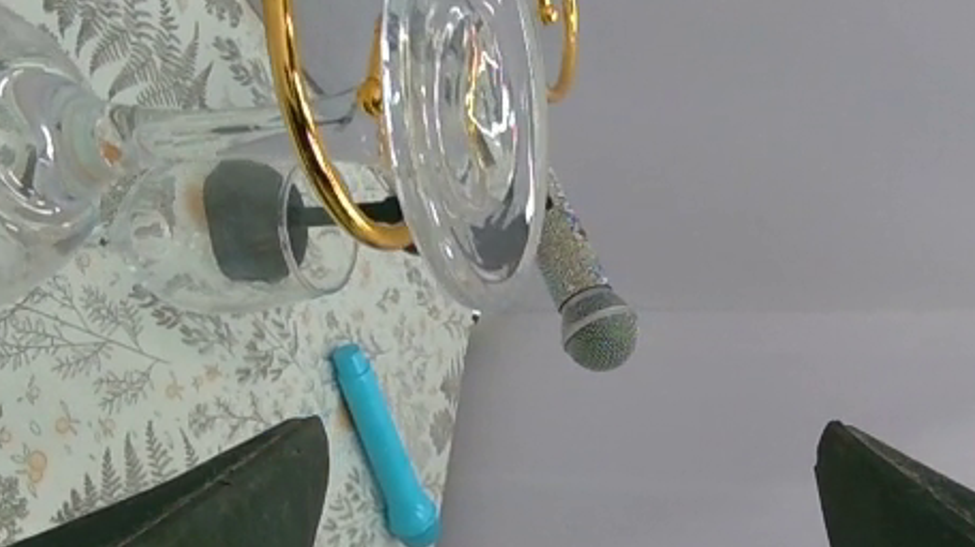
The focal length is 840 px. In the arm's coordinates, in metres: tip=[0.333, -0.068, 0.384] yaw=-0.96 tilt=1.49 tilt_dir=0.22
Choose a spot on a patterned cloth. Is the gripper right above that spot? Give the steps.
Patterned cloth: pixel (56, 404)
Spot straight below the gripper: left of the picture
Offset right in the picture ~ 0.240 m
Offset up in the picture ~ 0.072 m
Picture right, in the arm's axes = (cos(yaw), sin(yaw)) = (cos(-0.96), sin(-0.96)) = (0.574, -0.819)
Picture up, in the arm's axes = (-sin(yaw), cos(yaw)) = (0.819, 0.574)
Move = offset right * picture right + offset up * picture up = 0.240 * (0.574, -0.819) + 0.072 * (0.819, 0.574) = (0.197, -0.155) m
New position = tip + move = (0.333, -0.068) + (0.197, -0.155) = (0.530, -0.223) m
Length of the move = sqrt(0.197**2 + (-0.155)**2) = 0.251 m
Lined up (within 0.02 m)? 0.251 >= 0.02, so no
